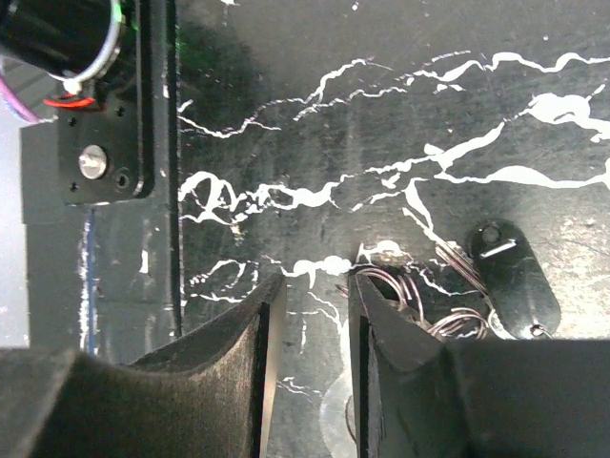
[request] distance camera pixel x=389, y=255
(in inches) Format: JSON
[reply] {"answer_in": 7.0}
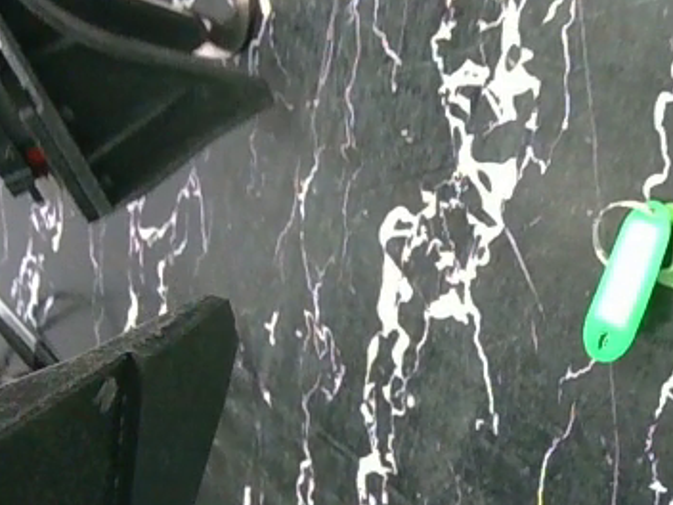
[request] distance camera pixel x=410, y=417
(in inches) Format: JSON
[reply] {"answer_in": 12.9}
